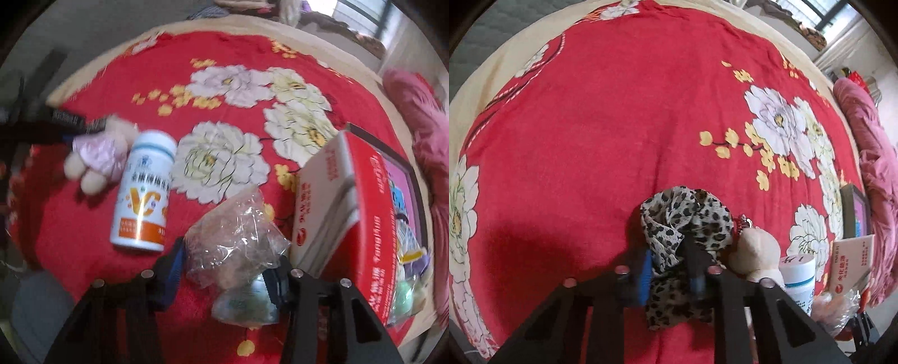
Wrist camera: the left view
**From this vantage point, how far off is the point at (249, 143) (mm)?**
roughly 196 mm

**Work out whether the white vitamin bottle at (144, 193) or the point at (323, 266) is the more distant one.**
the white vitamin bottle at (144, 193)

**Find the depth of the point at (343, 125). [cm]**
roughly 25.1 cm

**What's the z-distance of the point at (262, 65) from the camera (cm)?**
roughly 30.4 cm

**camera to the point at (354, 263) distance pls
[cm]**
roughly 7.4 cm

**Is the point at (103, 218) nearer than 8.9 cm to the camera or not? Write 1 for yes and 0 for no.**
0

